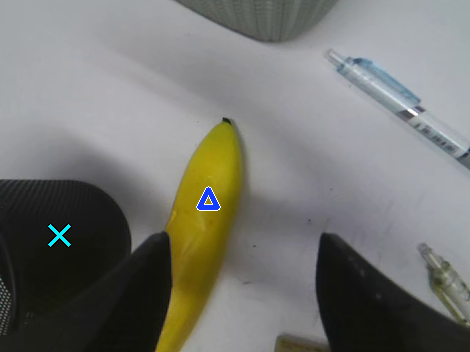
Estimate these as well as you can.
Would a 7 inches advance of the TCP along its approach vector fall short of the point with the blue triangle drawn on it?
No.

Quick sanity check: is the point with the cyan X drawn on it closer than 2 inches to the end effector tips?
No.

